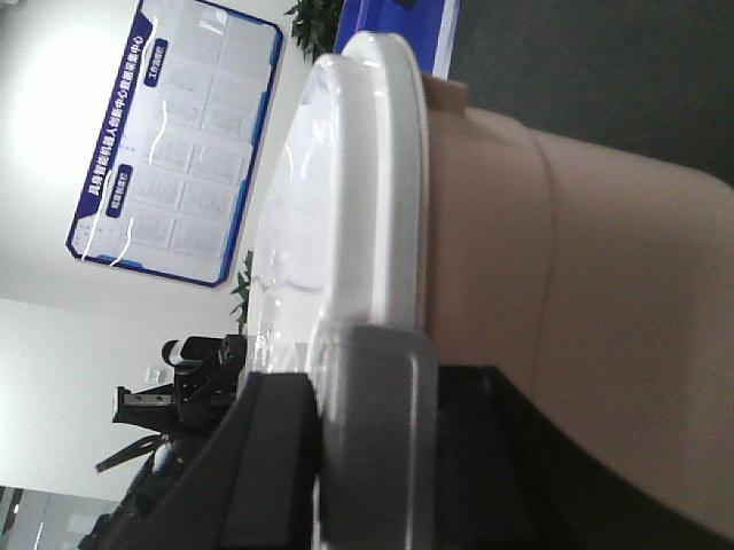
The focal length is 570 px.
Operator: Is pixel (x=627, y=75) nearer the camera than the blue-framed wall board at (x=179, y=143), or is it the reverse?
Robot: Pixel (x=627, y=75) is in front.
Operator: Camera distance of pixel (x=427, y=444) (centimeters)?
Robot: The depth is 9.4 centimetres.
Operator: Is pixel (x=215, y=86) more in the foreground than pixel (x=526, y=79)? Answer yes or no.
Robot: No.
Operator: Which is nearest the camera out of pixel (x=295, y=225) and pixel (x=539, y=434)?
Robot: Pixel (x=539, y=434), by the look of it.
